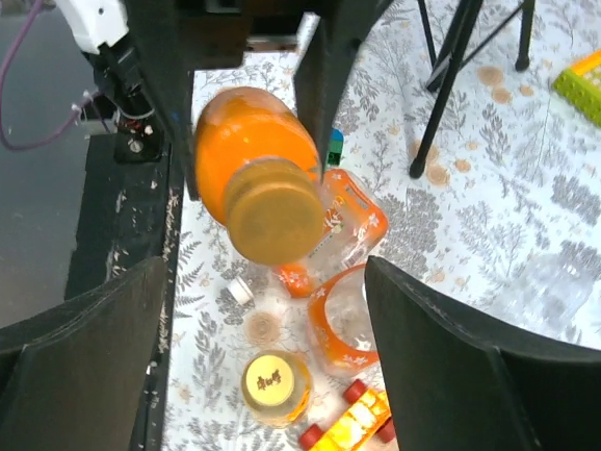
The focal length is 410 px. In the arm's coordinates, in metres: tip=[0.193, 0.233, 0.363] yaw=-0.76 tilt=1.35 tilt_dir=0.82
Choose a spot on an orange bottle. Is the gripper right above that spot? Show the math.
Orange bottle: pixel (258, 169)
Where the gripper would land: (287, 372)
Error right in the picture: about -0.002 m
Error up in the picture: about 0.038 m
Picture right, in the arm's axes = (cos(yaw), sin(yaw)) = (cos(-0.76), sin(-0.76)) = (0.725, -0.689)
Picture up, in the arm's axes = (-sin(yaw), cos(yaw)) = (0.689, 0.725)
Move = error right * picture right + error up * picture up = -0.002 * (0.725, -0.689) + 0.038 * (0.689, 0.725) = (0.025, 0.029) m
Target = tip + move = (0.193, 0.233) + (0.025, 0.029) = (0.218, 0.262) m
Length of the move = sqrt(0.025^2 + 0.029^2) = 0.038 m
Lined up (within 0.02 m)? 0.038 >= 0.02, so no
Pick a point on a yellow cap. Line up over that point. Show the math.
Yellow cap: pixel (269, 375)
Where the gripper would land: (287, 372)
Error right in the picture: about -0.006 m
Error up in the picture: about -0.025 m
Picture right, in the arm's axes = (cos(yaw), sin(yaw)) = (cos(-0.76), sin(-0.76)) = (0.725, -0.689)
Picture up, in the arm's axes = (-sin(yaw), cos(yaw)) = (0.689, 0.725)
Move = error right * picture right + error up * picture up = -0.006 * (0.725, -0.689) + (-0.025) * (0.689, 0.725) = (-0.022, -0.014) m
Target = tip + move = (0.193, 0.233) + (-0.022, -0.014) = (0.171, 0.219) m
Length of the move = sqrt((-0.022)^2 + (-0.014)^2) = 0.026 m
Already lined up (within 0.02 m)? 0.026 >= 0.02, so no
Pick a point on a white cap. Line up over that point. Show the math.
White cap: pixel (239, 289)
Where the gripper would land: (287, 372)
Error right in the picture: about -0.050 m
Error up in the picture: about 0.083 m
Picture right, in the arm's axes = (cos(yaw), sin(yaw)) = (cos(-0.76), sin(-0.76)) = (0.725, -0.689)
Picture up, in the arm's axes = (-sin(yaw), cos(yaw)) = (0.689, 0.725)
Move = error right * picture right + error up * picture up = -0.050 * (0.725, -0.689) + 0.083 * (0.689, 0.725) = (0.021, 0.095) m
Target = tip + move = (0.193, 0.233) + (0.021, 0.095) = (0.214, 0.328) m
Length of the move = sqrt(0.021^2 + 0.095^2) = 0.097 m
Already lined up (within 0.02 m)? 0.097 >= 0.02, so no
